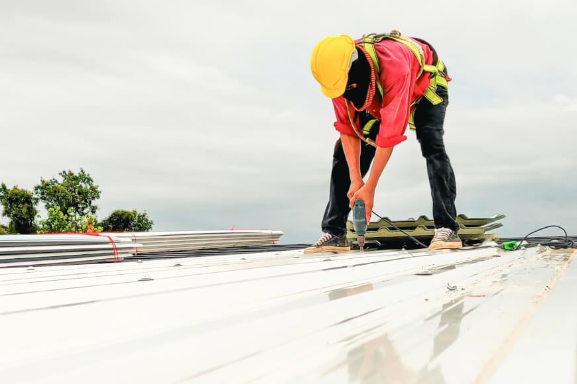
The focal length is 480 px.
What is the true length of the yellow hard hat seen at (332, 63), not its size in pixels? In feet, please. Leave out the unit.
0.8
narrower than 3.9 feet, the safety harness seen at (424, 67)? (yes/no)
Yes
Give me a length estimate for the electric drill seen at (359, 222). In feet, please. Leave out the unit.
0.8
camera to the safety harness seen at (424, 67) distance pls
In feet, please. Leave out the unit.
7.9
